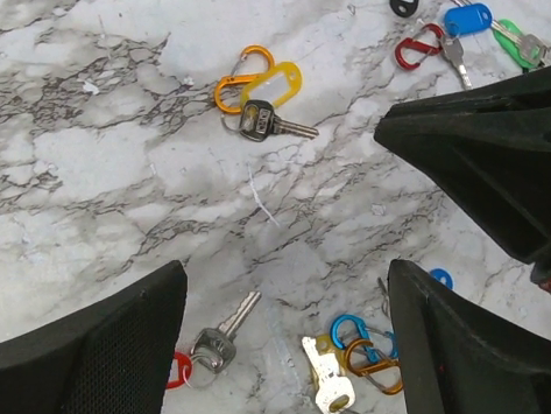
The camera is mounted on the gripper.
Question: How far is the point at (425, 311) from where the picture was taken in cm?
Answer: roughly 10.3 centimeters

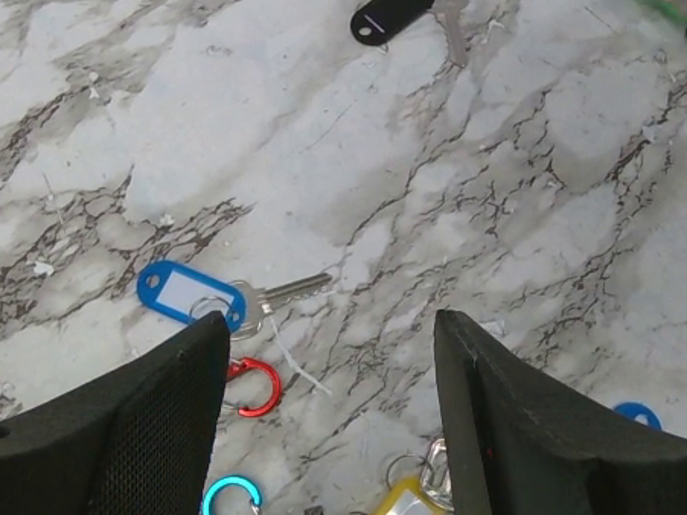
Question: How far is the point at (146, 453) from where the picture was taken in cm?
Answer: roughly 9.0 centimeters

